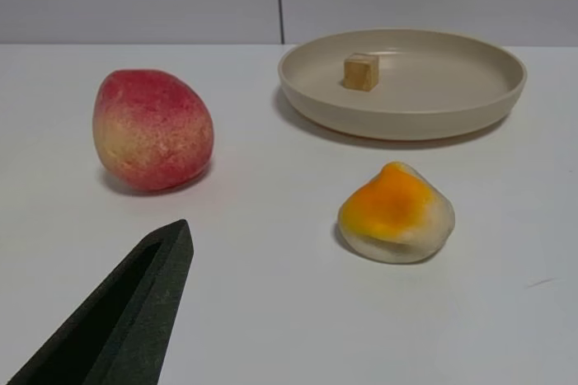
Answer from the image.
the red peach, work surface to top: 6.9 cm.
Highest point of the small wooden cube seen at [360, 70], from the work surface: 3.0 cm.
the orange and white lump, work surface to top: 4.3 cm.
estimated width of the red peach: 7.2 cm.
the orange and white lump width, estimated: 5.4 cm.
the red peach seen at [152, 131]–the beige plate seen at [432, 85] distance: 28.4 cm.
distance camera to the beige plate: 50.6 cm.
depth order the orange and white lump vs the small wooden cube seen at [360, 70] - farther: The small wooden cube.
